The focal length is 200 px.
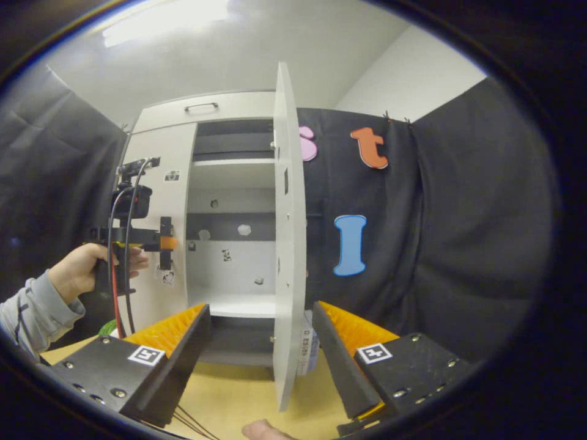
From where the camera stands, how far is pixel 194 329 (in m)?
0.094

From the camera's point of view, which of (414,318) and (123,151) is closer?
(123,151)

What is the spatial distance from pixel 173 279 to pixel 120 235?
10.10 inches

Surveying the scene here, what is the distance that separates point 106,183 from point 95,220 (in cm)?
25.2

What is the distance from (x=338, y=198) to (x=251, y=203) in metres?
0.378

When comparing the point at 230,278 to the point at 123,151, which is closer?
the point at 123,151

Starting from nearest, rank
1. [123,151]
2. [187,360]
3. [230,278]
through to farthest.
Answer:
[187,360], [123,151], [230,278]

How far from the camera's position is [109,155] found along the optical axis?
72.1 cm

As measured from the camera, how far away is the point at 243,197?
770mm

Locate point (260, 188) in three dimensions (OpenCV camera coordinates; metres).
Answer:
(-0.131, -0.146, 0.782)

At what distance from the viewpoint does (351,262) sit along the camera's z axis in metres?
0.821

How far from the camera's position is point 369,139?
88.5 cm

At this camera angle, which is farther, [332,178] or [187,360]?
[332,178]

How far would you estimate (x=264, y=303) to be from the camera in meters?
0.567

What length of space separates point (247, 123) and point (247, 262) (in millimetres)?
576

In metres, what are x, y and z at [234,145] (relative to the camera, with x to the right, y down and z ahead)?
(-0.214, -0.326, 0.671)

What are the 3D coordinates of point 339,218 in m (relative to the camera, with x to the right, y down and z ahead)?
(0.202, -0.008, 0.838)

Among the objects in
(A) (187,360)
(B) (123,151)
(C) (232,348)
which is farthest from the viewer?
(C) (232,348)

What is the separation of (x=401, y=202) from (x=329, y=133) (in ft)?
1.679

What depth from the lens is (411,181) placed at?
2.704 ft

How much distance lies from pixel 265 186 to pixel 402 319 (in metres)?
1.019

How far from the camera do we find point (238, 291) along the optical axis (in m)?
0.713

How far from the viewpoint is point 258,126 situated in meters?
0.560
